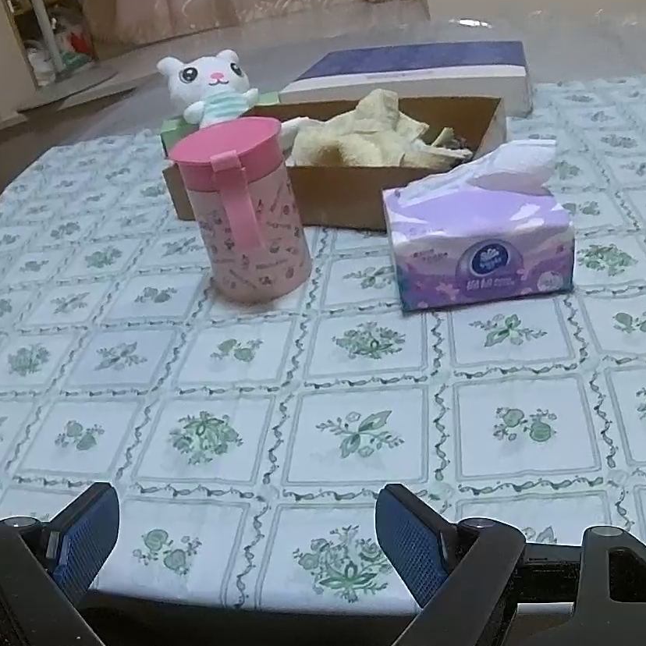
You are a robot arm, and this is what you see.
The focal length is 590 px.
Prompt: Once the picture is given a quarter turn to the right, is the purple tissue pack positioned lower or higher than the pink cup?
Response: lower

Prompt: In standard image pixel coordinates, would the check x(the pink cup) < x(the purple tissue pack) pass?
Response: yes

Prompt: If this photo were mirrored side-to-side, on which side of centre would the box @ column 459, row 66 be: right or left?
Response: left

